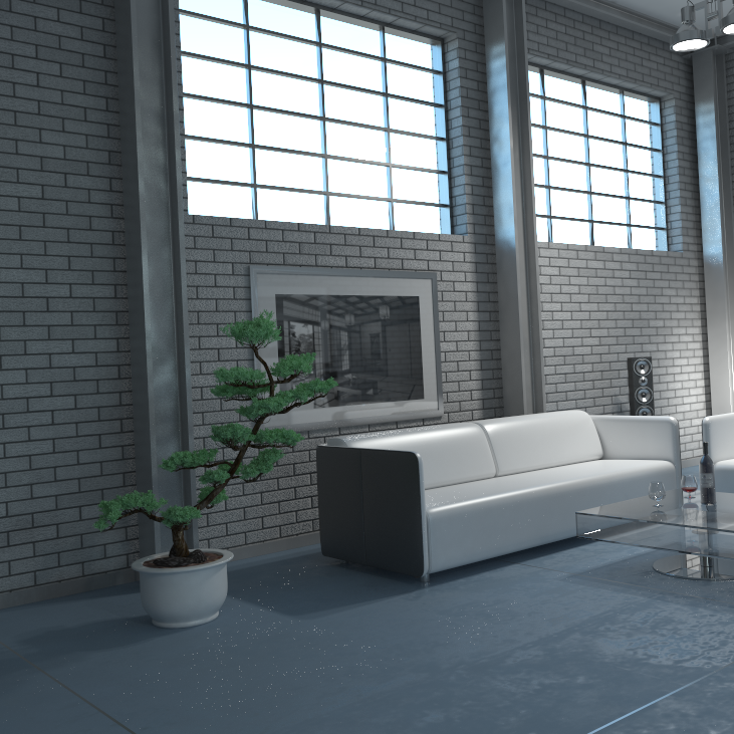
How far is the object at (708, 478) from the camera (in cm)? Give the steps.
Opposite edges: (704, 442), (708, 506)
True size ≈ 32.6 cm
Size in pixels = √((708 − 704)² + (506 − 442)²) = 64 px
Focal length ≈ 890 px
Distance from the camera = focal length × true size / size in pixels = 890 × 32.6 / 64 = 453.3 cm
